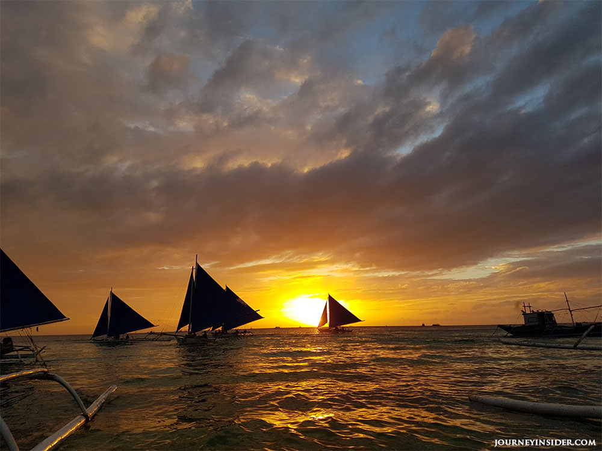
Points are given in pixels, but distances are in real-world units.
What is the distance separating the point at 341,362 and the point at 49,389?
67.0 ft

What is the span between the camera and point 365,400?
1311cm

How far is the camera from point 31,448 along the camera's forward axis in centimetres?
884

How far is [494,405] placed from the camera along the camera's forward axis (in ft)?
37.7

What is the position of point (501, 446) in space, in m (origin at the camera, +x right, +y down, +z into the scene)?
(4.99, 5.51, 7.97)

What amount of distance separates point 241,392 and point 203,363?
16.1 meters

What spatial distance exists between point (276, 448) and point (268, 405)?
4762 mm

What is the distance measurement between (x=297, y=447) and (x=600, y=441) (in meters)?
7.58

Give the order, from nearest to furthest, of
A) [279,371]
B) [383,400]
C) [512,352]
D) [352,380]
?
1. [383,400]
2. [352,380]
3. [279,371]
4. [512,352]

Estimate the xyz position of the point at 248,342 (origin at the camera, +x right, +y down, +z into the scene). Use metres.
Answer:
(-11.52, 25.60, 69.94)

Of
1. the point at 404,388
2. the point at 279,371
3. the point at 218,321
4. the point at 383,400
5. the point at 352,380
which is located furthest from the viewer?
the point at 218,321

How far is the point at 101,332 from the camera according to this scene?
2830 inches

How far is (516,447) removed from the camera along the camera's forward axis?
790 centimetres

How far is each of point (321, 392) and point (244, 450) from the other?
7.59 metres

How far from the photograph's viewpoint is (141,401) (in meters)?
13.8

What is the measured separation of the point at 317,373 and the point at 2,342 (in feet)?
117

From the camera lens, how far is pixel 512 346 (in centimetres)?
4575

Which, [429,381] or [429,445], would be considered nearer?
[429,445]

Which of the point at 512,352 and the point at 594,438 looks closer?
the point at 594,438

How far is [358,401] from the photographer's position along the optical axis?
1302 centimetres

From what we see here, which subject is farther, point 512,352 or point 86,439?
point 512,352

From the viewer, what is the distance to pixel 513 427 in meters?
9.26

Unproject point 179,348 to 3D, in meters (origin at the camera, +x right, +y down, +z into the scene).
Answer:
(-19.83, 20.12, 52.28)
